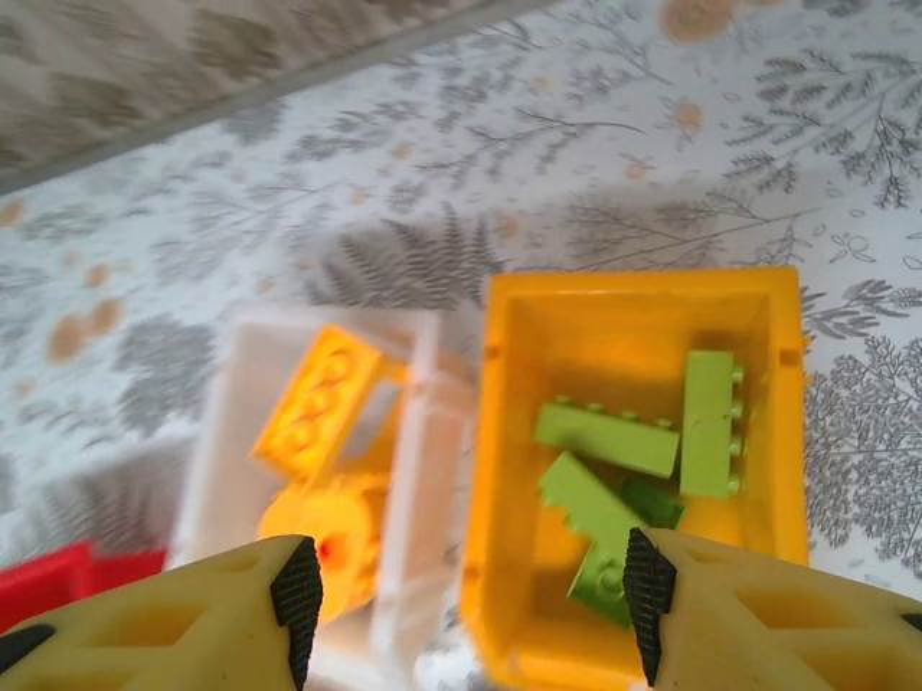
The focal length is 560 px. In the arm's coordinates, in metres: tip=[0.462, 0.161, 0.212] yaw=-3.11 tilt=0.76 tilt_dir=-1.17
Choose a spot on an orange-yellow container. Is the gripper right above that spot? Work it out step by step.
Orange-yellow container: pixel (641, 288)
Spot straight below the gripper: (589, 520)
Offset right in the picture ~ 0.031 m
Offset up in the picture ~ 0.089 m
Picture right, in the arm's axes = (cos(yaw), sin(yaw)) = (cos(-3.11), sin(-3.11)) = (-1.000, -0.032)
Picture up, in the arm's axes = (-sin(yaw), cos(yaw)) = (0.032, -1.000)
Move = offset right * picture right + offset up * picture up = 0.031 * (-1.000, -0.032) + 0.089 * (0.032, -1.000) = (-0.028, -0.090) m
Target = tip + move = (0.462, 0.161) + (-0.028, -0.090) = (0.434, 0.071) m
Length of the move = sqrt((-0.028)**2 + (-0.090)**2) = 0.094 m
Lined up (within 0.02 m)? 0.094 >= 0.02, so no
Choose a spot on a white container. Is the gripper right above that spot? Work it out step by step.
White container: pixel (415, 482)
Spot straight below the gripper: (589, 520)
Offset right in the picture ~ -0.067 m
Offset up in the picture ~ 0.017 m
Picture right, in the arm's axes = (cos(yaw), sin(yaw)) = (cos(-3.11), sin(-3.11)) = (-1.000, -0.032)
Picture up, in the arm's axes = (-sin(yaw), cos(yaw)) = (0.032, -1.000)
Move = offset right * picture right + offset up * picture up = -0.067 * (-1.000, -0.032) + 0.017 * (0.032, -1.000) = (0.068, -0.015) m
Target = tip + move = (0.462, 0.161) + (0.068, -0.015) = (0.530, 0.146) m
Length of the move = sqrt(0.068**2 + (-0.015)**2) = 0.070 m
Lined up (within 0.02 m)? 0.070 >= 0.02, so no
